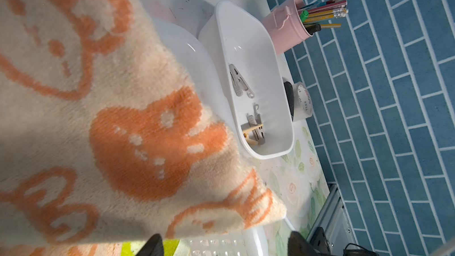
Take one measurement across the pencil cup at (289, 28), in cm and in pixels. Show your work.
Actual size ≈ 8.7 cm
Edges: (277, 7), (299, 43)
Size in pixels = sqrt((299 - 277)^2 + (43 - 7)^2) = 42 px
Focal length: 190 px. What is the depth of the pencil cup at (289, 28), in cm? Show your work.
Distance from the camera = focal length * actual size / size in pixels = 190 * 8.7 / 42 = 39.4 cm
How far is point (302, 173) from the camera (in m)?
0.500
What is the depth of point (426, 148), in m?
0.481
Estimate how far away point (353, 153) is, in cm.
59.1
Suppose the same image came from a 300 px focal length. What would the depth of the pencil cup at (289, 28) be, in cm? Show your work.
Distance from the camera = focal length * actual size / size in pixels = 300 * 8.7 / 42 = 62.1 cm
